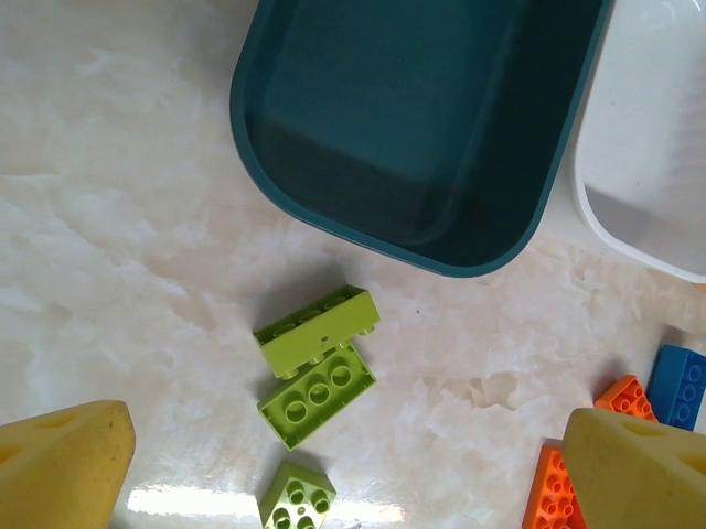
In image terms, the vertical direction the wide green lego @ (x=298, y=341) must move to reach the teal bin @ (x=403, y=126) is up.
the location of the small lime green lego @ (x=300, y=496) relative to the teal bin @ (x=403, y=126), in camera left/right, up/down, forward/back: 6.0 cm to the left, 21.3 cm down and 2.7 cm back
